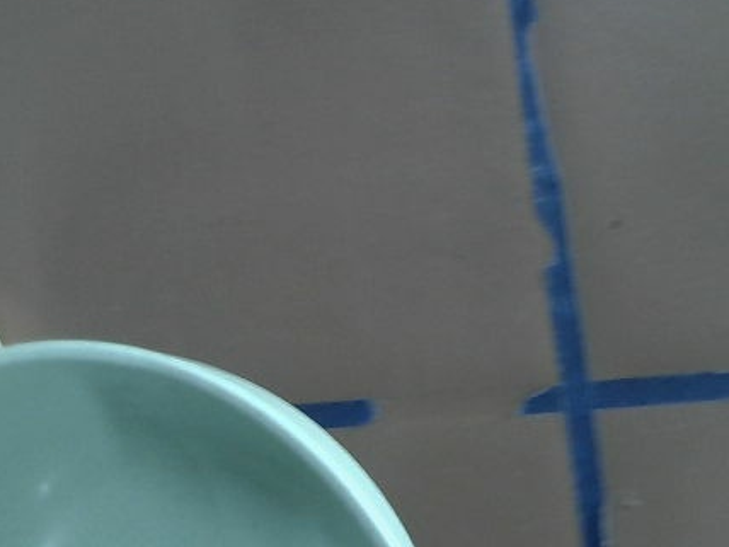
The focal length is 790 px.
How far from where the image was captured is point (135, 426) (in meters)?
0.197

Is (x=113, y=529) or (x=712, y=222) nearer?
(x=113, y=529)

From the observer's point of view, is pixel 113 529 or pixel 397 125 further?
pixel 397 125

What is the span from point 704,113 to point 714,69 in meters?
0.015

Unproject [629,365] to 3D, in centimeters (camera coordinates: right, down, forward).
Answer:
(9.0, 3.1, 26.8)

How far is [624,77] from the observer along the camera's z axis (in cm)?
27.0

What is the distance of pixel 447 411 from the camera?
0.926 ft

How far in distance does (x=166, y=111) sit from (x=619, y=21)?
0.174 metres

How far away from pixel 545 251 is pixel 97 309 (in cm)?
17.7

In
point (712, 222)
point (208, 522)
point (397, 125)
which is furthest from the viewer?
point (397, 125)

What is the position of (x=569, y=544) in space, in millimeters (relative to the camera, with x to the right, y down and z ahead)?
(70, 93, 271)

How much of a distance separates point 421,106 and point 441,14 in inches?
1.36

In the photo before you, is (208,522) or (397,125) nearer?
(208,522)

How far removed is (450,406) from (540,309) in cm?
4.7

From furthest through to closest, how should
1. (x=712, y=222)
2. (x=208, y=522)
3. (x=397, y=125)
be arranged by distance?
1. (x=397, y=125)
2. (x=712, y=222)
3. (x=208, y=522)

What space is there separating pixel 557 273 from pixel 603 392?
44mm

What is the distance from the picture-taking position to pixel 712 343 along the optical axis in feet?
0.857

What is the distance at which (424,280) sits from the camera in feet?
0.936

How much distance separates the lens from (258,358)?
0.300 m

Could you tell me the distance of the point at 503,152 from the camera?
0.279 m

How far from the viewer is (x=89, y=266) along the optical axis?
319 millimetres

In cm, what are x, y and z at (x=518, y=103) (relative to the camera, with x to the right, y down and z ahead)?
(5.5, -6.1, 27.9)

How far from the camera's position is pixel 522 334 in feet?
0.907
